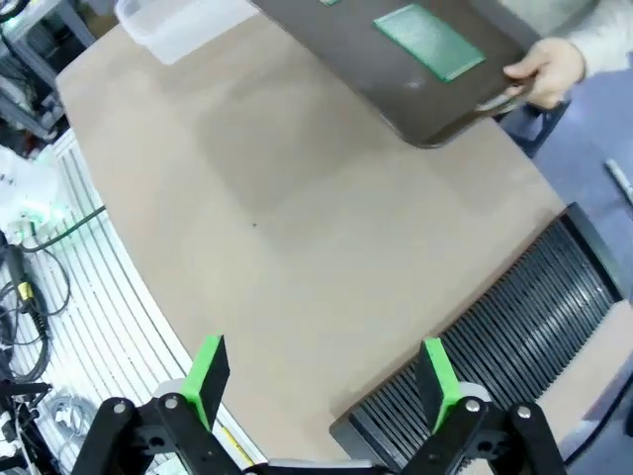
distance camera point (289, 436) 445mm.
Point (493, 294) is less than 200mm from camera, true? Nope.
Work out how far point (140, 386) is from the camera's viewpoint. 598mm.
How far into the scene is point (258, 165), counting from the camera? 522mm.
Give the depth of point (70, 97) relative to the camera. 583mm.
